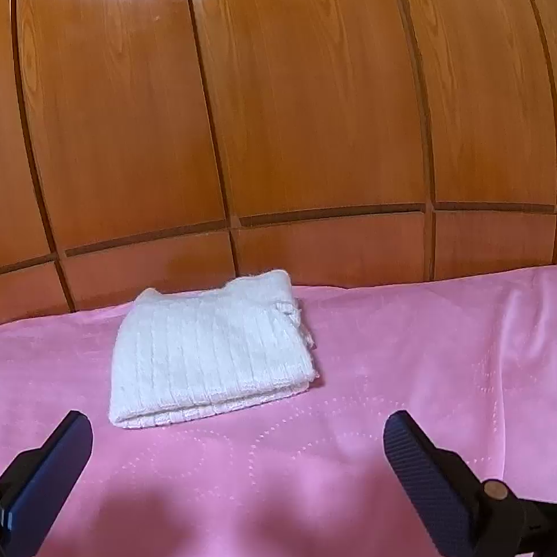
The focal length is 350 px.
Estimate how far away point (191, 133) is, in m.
0.555
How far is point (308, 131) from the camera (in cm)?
54.8
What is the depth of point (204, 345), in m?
0.390
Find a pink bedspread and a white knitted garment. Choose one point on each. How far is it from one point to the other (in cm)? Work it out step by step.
Pink bedspread: at (260, 542), depth ≈ 22.1 cm
White knitted garment: at (190, 356), depth ≈ 38.3 cm
Gap across the image ≈ 14.0 cm
Depth gap = 38.3 − 22.1 = 16.2 cm
Total distance = √(gap across the image² + depth gap²) = √(14.0² + 16.2²) = 21.4 cm
